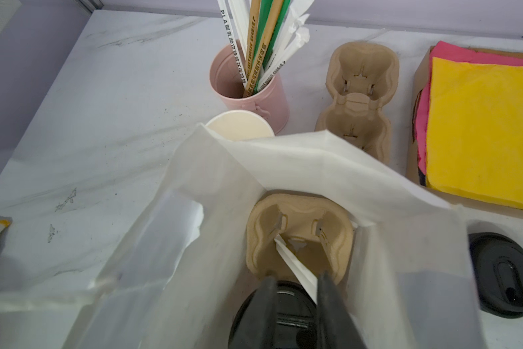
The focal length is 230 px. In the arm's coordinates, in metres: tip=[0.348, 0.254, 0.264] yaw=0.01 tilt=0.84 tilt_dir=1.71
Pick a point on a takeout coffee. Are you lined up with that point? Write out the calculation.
Takeout coffee: at (290, 315)
Where the gripper would land if it went straight down: (316, 261)
Offset right in the image ~ -0.019 m
Offset up in the image ~ -0.035 m
Image right, in the arm's axes = (cos(yaw), sin(yaw)) = (cos(0.01), sin(0.01)) = (1.000, 0.010)
Image up, in the arm's axes = (-sin(yaw), cos(yaw)) = (-0.010, 1.000)
Move = offset right * image right + offset up * image up = -0.019 * (1.000, 0.010) + (-0.035) * (-0.010, 1.000) = (-0.019, -0.035) m
New position = tip + move = (0.348, 0.254) + (-0.019, -0.035) = (0.329, 0.219) m
Distance to move = sqrt((-0.019)**2 + (-0.035)**2) = 0.040 m
Lined up (within 0.02 m)? 0.040 >= 0.02, so no
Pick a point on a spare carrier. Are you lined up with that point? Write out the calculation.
Spare carrier: at (358, 100)
Where the gripper would land if it went straight down: (316, 261)
Offset right in the image ~ 0.071 m
Offset up in the image ~ 0.206 m
Image right, in the arm's axes = (cos(yaw), sin(yaw)) = (cos(0.01), sin(0.01)) = (1.000, 0.010)
Image up, in the arm's axes = (-sin(yaw), cos(yaw)) = (-0.010, 1.000)
Move = offset right * image right + offset up * image up = 0.071 * (1.000, 0.010) + 0.206 * (-0.010, 1.000) = (0.069, 0.207) m
New position = tip + move = (0.348, 0.254) + (0.069, 0.207) = (0.417, 0.461) m
Distance to move = sqrt(0.069**2 + 0.207**2) = 0.218 m
Lined up (within 0.02 m)? 0.218 >= 0.02, so no
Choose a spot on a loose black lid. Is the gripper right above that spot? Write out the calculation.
Loose black lid: at (503, 277)
Where the gripper would land if it went straight down: (316, 261)
Offset right in the image ~ 0.220 m
Offset up in the image ~ -0.016 m
Image right, in the arm's axes = (cos(yaw), sin(yaw)) = (cos(0.01), sin(0.01)) = (1.000, 0.010)
Image up, in the arm's axes = (-sin(yaw), cos(yaw)) = (-0.010, 1.000)
Move = offset right * image right + offset up * image up = 0.220 * (1.000, 0.010) + (-0.016) * (-0.010, 1.000) = (0.220, -0.014) m
New position = tip + move = (0.348, 0.254) + (0.220, -0.014) = (0.568, 0.240) m
Distance to move = sqrt(0.220**2 + (-0.014)**2) = 0.220 m
Lined up (within 0.02 m)? 0.220 >= 0.02, so no
